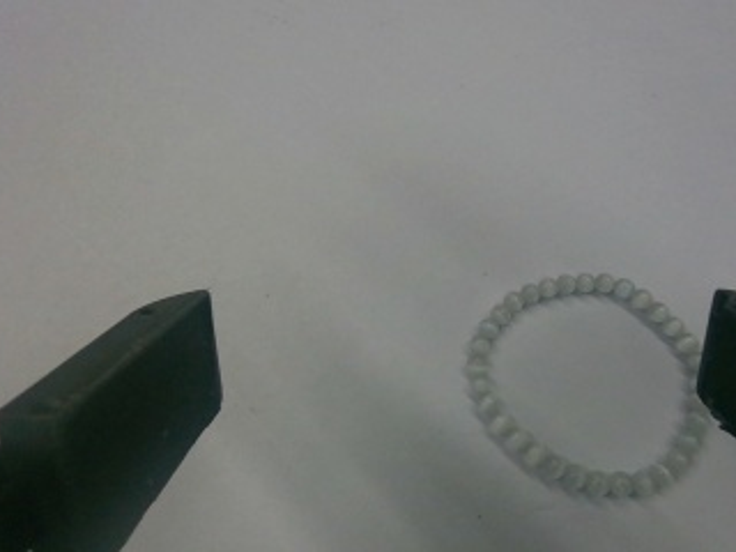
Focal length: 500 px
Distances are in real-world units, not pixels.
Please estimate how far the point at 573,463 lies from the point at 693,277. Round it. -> 7cm
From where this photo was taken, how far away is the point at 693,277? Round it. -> 14cm
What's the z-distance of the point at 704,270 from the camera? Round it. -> 14cm
